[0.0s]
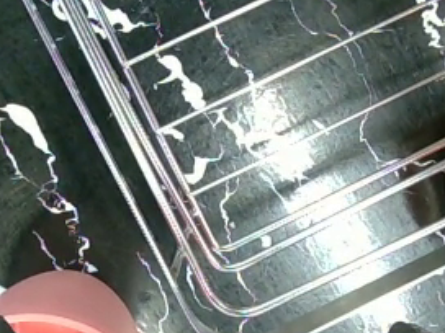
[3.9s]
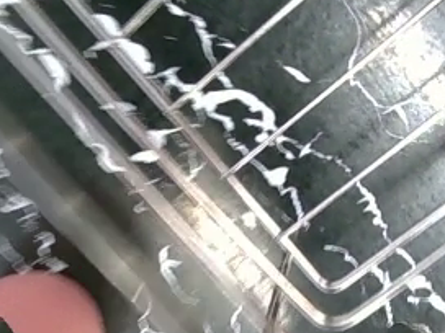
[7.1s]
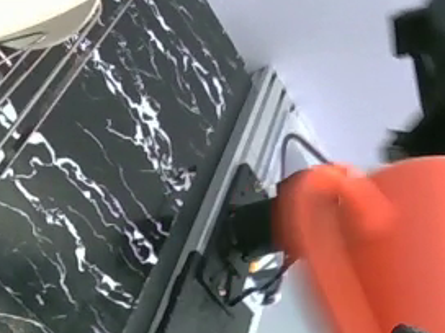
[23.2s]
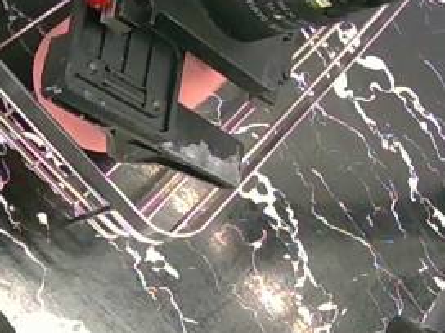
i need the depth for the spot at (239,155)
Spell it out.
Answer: two hundred seventy-nine millimetres
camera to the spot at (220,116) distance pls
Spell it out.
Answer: four hundred fifty millimetres
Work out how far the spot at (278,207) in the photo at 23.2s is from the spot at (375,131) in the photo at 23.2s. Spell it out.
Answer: one hundred twenty-four millimetres
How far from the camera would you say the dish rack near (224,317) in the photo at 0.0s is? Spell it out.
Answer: three hundred five millimetres
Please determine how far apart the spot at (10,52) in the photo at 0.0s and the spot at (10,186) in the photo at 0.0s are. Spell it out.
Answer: fifty-nine millimetres
